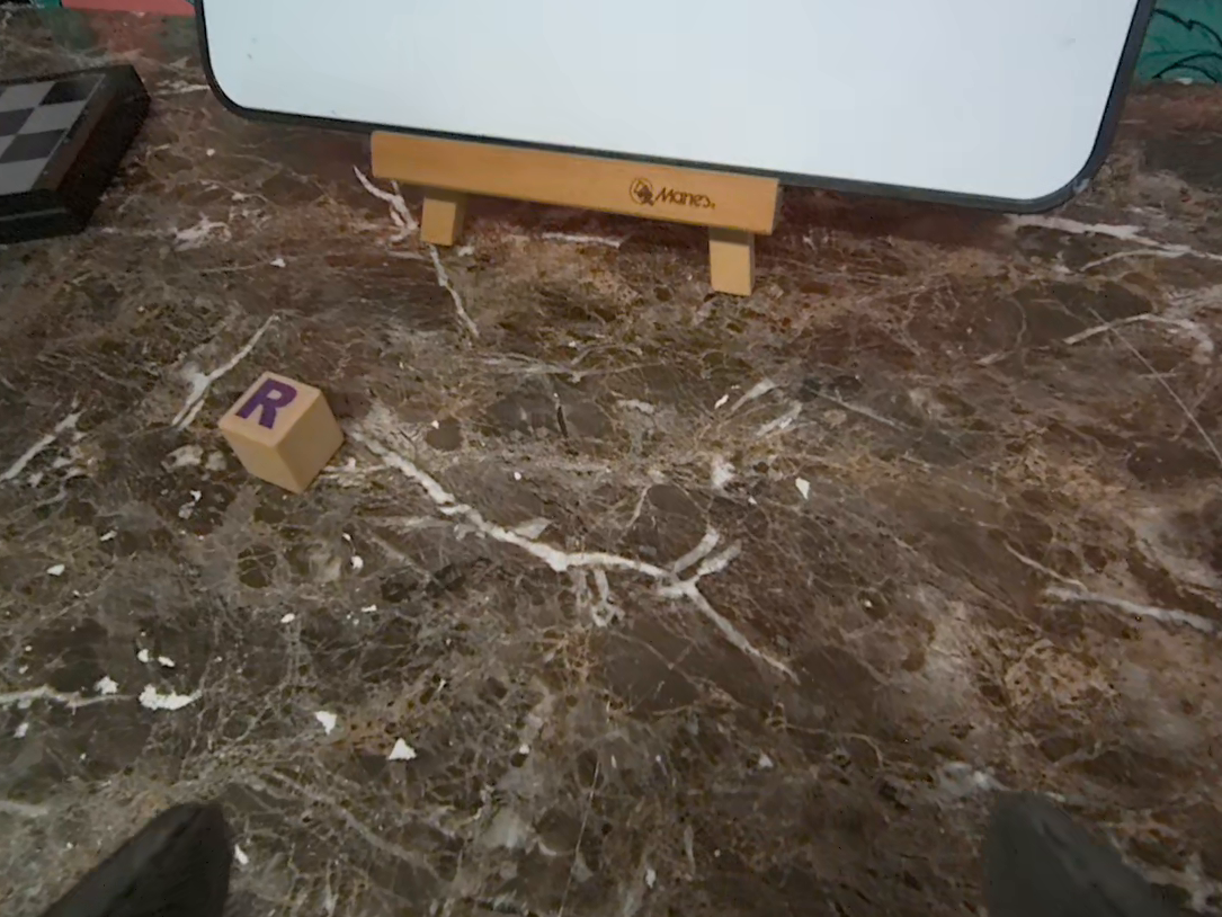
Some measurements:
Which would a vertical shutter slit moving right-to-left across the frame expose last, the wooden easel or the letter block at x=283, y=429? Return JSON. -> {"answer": "the letter block"}
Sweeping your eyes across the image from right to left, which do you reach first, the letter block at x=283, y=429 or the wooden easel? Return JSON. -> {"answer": "the wooden easel"}
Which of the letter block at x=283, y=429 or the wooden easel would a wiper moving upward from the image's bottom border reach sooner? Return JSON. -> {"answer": "the letter block"}
